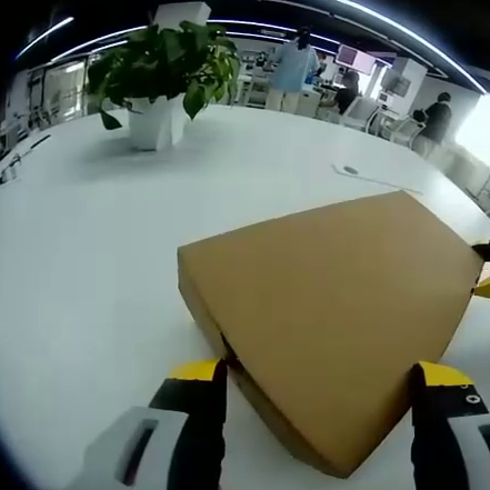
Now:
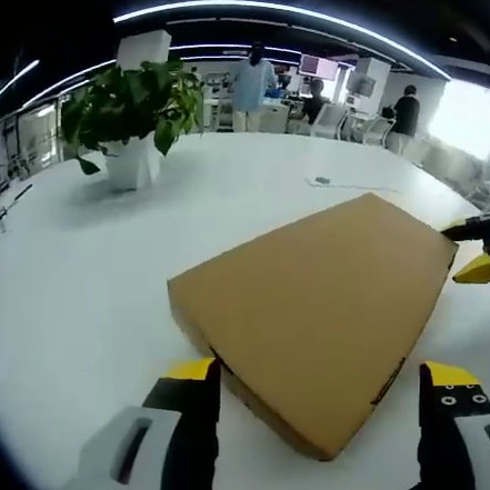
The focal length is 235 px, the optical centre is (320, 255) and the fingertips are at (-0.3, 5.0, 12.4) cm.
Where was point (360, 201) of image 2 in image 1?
[391, 197]
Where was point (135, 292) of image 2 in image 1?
[143, 258]
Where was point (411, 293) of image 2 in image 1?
[435, 301]
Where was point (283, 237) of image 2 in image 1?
[307, 221]
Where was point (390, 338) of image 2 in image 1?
[410, 346]
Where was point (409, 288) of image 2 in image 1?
[433, 296]
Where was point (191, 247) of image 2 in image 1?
[208, 218]
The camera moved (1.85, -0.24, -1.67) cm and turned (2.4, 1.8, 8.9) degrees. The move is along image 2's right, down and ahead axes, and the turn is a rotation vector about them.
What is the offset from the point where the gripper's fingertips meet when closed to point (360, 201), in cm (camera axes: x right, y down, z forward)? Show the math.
In image 1: (391, 197)
Lens distortion: too large to triangulate
Depth ≈ 30.7 cm
Right of the camera ≈ 5.4 cm
Down from the camera ≈ -7.2 cm
From the fingertips = (right, down, depth) − fingertips = (5.4, -7.2, 30.7) − (-0.3, 5.0, 12.4) = (5.7, -12.2, 18.3) cm
Is that point where the fingertips would close? no
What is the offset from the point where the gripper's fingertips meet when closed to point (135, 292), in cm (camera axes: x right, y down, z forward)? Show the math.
In image 1: (143, 258)
Lens distortion: too large to triangulate
Depth ≈ 22.0 cm
Right of the camera ≈ -22.9 cm
Down from the camera ≈ 4.6 cm
From the fingertips = (right, down, depth) − fingertips = (-22.9, 4.6, 22.0) − (-0.3, 5.0, 12.4) = (-22.6, -0.4, 9.6) cm
Is that point where the fingertips would close? no
